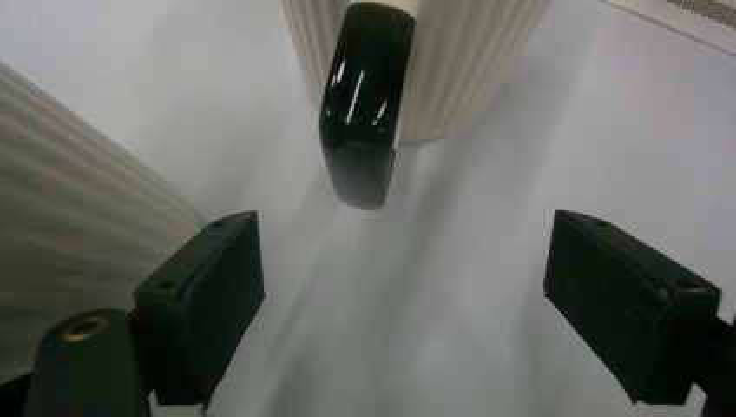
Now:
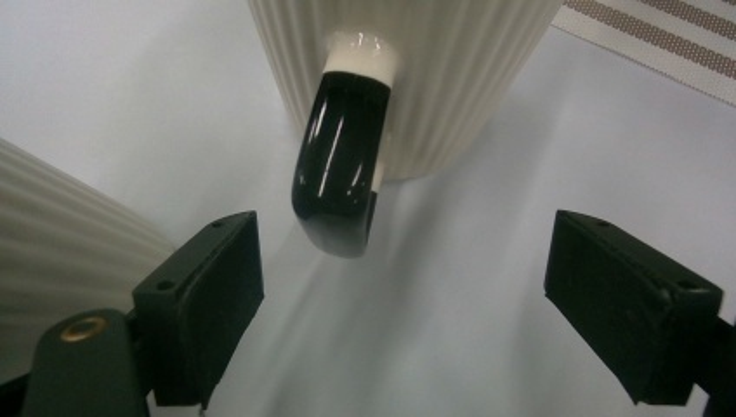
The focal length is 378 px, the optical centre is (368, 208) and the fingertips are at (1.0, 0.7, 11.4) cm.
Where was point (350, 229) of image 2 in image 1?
[375, 161]
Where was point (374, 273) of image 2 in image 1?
[385, 257]
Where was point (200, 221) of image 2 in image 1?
[220, 185]
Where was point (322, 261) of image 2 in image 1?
[331, 237]
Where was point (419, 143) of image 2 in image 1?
[436, 100]
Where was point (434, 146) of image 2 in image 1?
[451, 105]
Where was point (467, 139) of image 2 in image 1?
[485, 98]
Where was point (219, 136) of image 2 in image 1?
[237, 101]
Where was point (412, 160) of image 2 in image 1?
[429, 120]
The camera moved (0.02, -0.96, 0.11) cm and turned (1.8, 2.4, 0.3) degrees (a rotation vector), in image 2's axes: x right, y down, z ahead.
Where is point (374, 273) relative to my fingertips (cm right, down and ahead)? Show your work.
Same point in image 1: (385, 257)
Lens distortion: small
Without the rotation = (385, 257) rotated by (-1.8, -2.4, -0.3) degrees = (369, 269)
Disparity in x = 369 - 374 = -5 px, too small to triangulate
Depth ~ 14.3 cm
Right of the camera = (x - centre x) * depth / focal length = (374 - 368) * 14.3 / 378 = 0.2 cm
Down from the camera = (y - centre y) * depth / focal length = (273 - 208) * 14.3 / 378 = 2.5 cm
From the fingertips = (right, down, depth) - fingertips = (0.2, 2.5, 14.3) - (1.0, 0.7, 11.4) = (-0.8, 1.8, 2.9) cm
Between the fingers? no
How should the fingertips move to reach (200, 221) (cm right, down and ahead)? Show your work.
Same point in image 1: (220, 185)
Lens distortion: small
Without the rotation = (220, 185) rotated by (-1.8, -2.4, -0.3) degrees = (202, 197)
Disparity in y = 197 - 221 = -24 px
Pixels from centre = 197 - 208 = -11 px
Depth = (focal length * move down - pixels from centre * move ahead) / disparity = (378 * (-0.96) - (-11) * 0.11) / (-24) = (-362.88 - (-1.21)) / (-24) = -361.67 / (-24) = 15.1 cm
Right of the camera = (x - centre x) * depth / focal length = (200 - 368) * 15.1 / 378 = -6.7 cm
Down from the camera = (y - centre y) * depth / focal length = (221 - 208) * 15.1 / 378 = 0.5 cm
From the fingertips = (right, down, depth) - fingertips = (-6.7, 0.5, 15.1) - (1.0, 0.7, 11.4) = (-7.7, -0.2, 3.7) cm
Between the fingers? no
